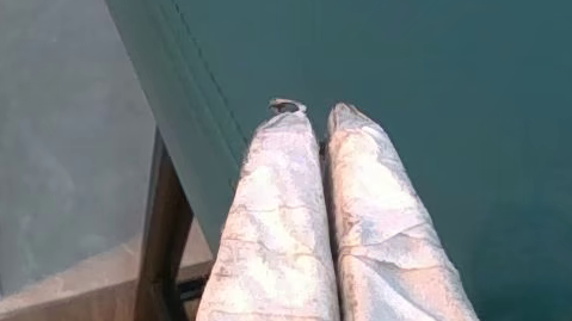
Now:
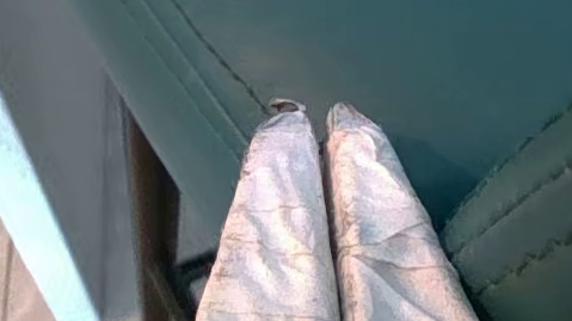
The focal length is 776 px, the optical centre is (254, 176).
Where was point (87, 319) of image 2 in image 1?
out of view
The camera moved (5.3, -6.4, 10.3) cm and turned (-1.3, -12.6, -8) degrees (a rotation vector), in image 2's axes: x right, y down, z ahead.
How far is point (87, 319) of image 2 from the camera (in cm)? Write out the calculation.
In image 1: out of view, so can't triangulate
Depth by eye ≈ 75.5 cm
